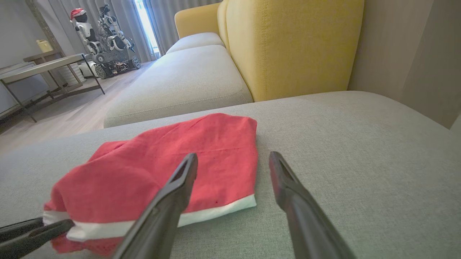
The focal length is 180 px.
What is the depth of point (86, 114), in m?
1.66
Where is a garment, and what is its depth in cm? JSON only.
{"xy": [103, 194], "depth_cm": 17.0}
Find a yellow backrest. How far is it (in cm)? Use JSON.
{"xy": [293, 36], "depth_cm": 47.9}
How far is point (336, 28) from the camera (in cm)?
47.4
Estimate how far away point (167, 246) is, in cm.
6.7
